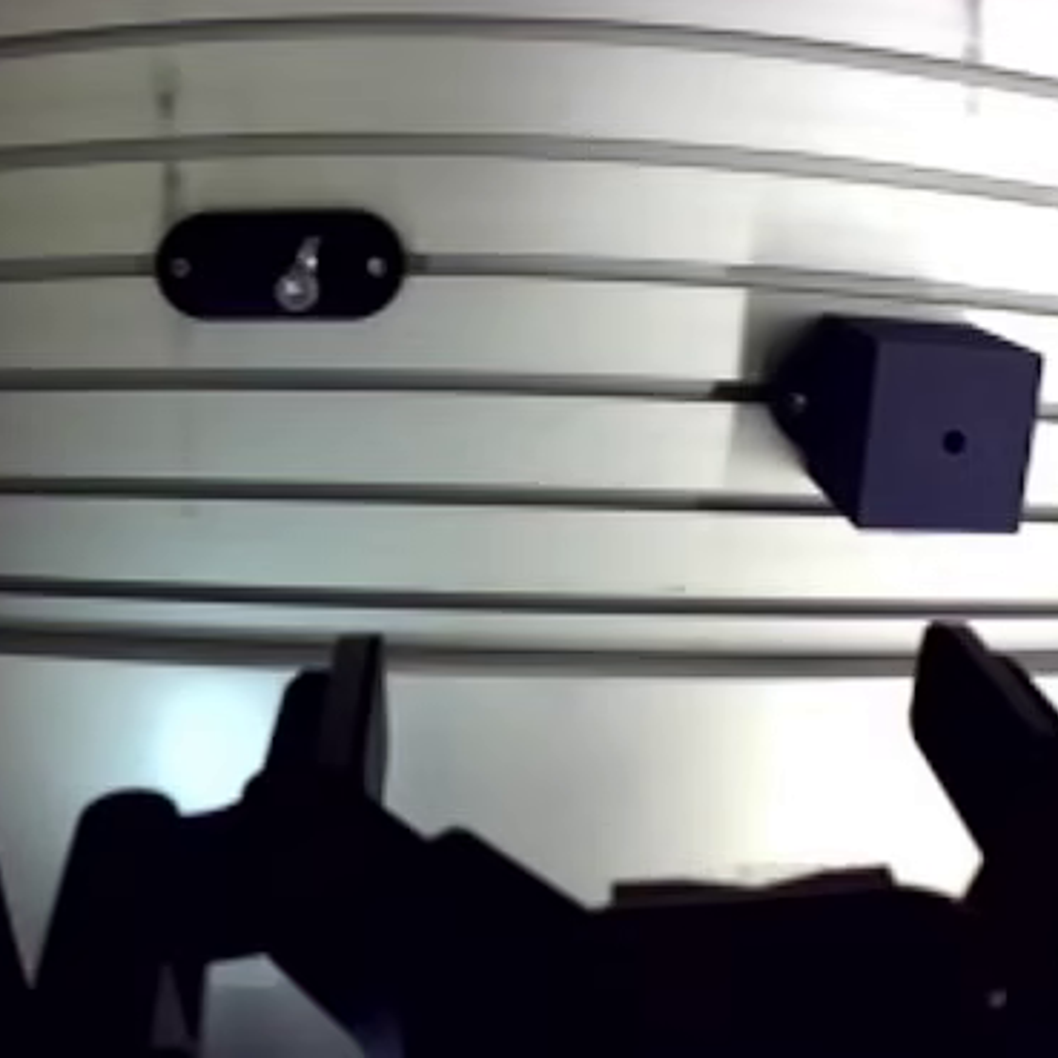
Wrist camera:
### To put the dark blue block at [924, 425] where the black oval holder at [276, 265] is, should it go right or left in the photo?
left

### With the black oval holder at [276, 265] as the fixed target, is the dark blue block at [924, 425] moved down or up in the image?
up

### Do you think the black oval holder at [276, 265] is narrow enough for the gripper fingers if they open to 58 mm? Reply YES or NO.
YES

